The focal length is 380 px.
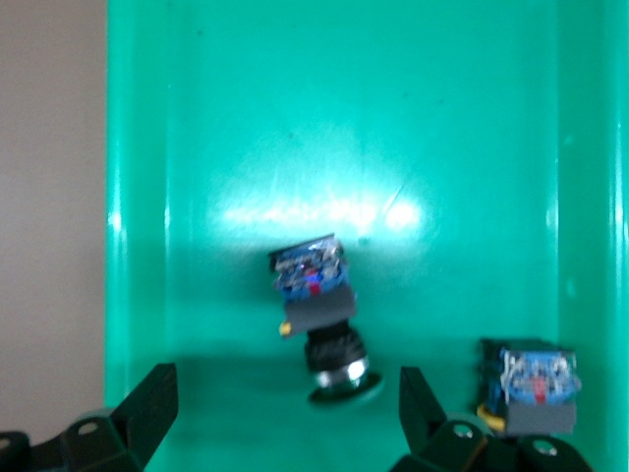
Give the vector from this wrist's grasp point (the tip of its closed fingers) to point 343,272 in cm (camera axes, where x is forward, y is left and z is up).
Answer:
(1.3, -2.3, 4.3)

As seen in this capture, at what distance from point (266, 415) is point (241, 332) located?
4.6 cm

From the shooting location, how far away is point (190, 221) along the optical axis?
0.203 meters

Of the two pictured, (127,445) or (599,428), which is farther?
(599,428)

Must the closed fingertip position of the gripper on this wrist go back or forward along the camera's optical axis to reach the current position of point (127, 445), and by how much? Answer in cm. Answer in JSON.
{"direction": "back", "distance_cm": 5.2}

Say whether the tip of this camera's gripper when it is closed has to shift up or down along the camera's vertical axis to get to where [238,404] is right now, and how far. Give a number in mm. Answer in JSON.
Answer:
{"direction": "down", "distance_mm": 30}

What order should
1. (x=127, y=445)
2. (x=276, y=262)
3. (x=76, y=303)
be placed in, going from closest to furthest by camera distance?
(x=127, y=445) → (x=276, y=262) → (x=76, y=303)

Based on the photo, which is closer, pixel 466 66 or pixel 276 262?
pixel 276 262

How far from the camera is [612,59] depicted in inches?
7.25

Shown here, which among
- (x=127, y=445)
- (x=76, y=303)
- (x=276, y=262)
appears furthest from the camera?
(x=76, y=303)

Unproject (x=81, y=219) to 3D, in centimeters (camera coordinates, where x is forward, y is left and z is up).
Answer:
(20.3, 12.7, 1.0)

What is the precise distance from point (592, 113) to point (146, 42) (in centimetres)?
22.9

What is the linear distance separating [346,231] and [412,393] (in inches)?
3.78

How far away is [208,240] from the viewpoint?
20.3 cm

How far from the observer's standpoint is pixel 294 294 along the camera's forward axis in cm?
17.6

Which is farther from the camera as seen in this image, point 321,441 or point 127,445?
point 321,441

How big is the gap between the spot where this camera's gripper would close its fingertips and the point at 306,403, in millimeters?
50

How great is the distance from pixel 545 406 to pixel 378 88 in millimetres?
178

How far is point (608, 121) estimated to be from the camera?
7.35 inches

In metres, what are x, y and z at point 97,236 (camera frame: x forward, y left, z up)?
(0.203, 0.118, 0.001)

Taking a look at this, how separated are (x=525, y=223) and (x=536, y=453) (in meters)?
0.139

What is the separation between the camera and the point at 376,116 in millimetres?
205

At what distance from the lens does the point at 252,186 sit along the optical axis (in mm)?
204

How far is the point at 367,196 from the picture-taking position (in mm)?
204

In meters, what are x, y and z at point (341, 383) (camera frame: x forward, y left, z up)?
(0.176, -0.011, -0.067)

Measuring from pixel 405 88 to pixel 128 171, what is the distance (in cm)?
14.9

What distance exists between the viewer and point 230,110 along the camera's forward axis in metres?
0.204
